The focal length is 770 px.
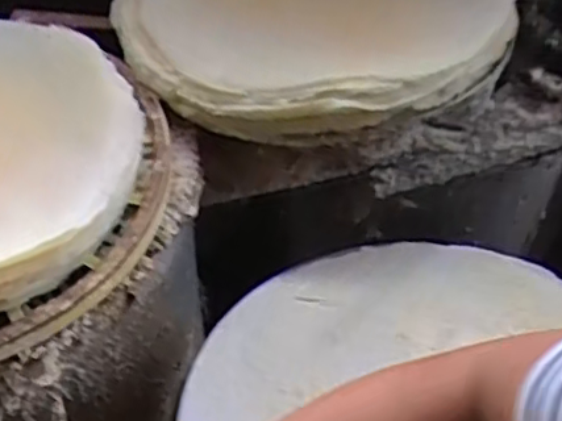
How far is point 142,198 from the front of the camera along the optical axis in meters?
0.619

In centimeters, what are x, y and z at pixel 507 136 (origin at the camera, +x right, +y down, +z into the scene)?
(22.0, -7.2, 79.3)

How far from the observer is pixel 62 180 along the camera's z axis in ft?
1.928

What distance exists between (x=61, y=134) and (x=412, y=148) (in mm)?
348

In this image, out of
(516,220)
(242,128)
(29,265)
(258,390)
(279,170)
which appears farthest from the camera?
(516,220)

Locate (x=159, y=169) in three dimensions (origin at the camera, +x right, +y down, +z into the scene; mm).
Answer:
(-101, -34, 631)

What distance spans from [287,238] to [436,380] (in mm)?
540

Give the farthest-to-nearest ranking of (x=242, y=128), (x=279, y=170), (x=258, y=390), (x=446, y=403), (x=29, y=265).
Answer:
(x=279, y=170) → (x=242, y=128) → (x=258, y=390) → (x=29, y=265) → (x=446, y=403)

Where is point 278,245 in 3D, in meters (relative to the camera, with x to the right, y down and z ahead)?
(-0.004, 0.044, 0.952)

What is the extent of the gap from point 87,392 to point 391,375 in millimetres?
379

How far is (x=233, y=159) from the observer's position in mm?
710

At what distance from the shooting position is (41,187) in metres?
0.587

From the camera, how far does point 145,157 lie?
0.657 meters

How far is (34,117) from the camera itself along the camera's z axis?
639 mm

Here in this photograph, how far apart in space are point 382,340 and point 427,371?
0.217 metres

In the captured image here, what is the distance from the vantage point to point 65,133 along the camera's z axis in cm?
61.6

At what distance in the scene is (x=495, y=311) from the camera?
63.9 cm

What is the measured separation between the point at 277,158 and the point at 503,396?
381 mm

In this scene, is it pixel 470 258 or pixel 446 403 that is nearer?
pixel 446 403

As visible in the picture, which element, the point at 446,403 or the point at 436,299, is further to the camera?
the point at 436,299

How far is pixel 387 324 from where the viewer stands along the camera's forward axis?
0.629 m

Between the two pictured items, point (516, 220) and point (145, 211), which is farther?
point (516, 220)

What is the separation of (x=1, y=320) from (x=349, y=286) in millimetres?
284
